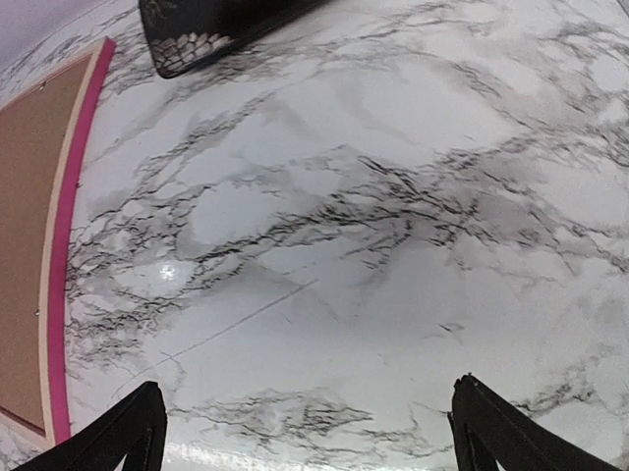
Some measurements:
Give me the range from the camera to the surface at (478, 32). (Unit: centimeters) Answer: ~21.1 cm
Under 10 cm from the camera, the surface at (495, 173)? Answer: no
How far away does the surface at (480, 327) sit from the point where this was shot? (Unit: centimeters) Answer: ~16.8 cm
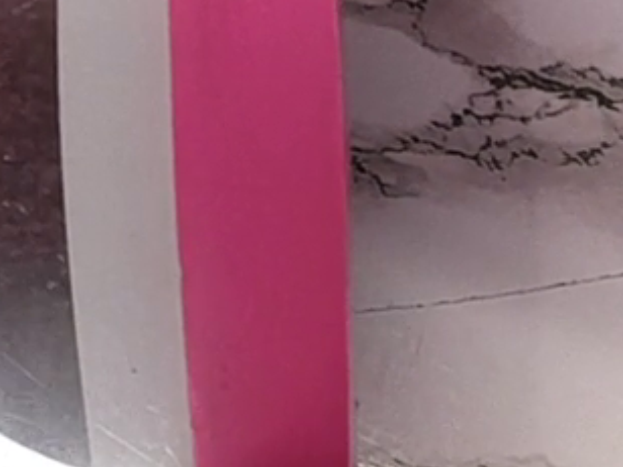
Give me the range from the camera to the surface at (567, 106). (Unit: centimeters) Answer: ~14.9 cm
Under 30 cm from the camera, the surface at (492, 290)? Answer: yes
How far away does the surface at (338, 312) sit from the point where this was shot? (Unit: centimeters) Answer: ~8.4 cm
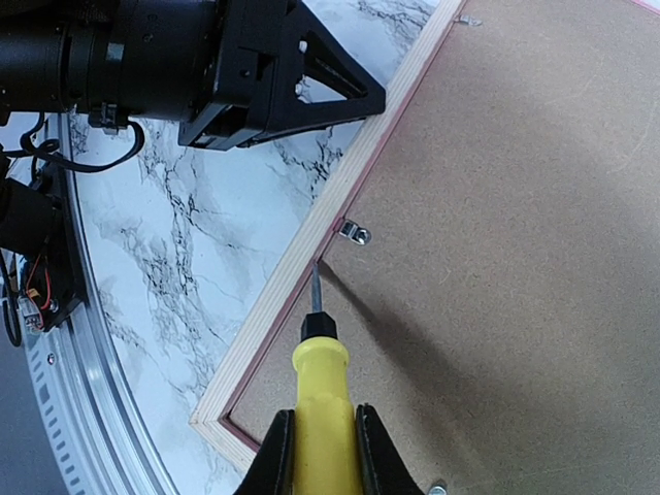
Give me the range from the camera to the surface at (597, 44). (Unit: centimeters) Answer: ~16.6 cm
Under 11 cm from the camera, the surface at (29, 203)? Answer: no
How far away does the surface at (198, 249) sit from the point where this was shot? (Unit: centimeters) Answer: ~21.7 cm
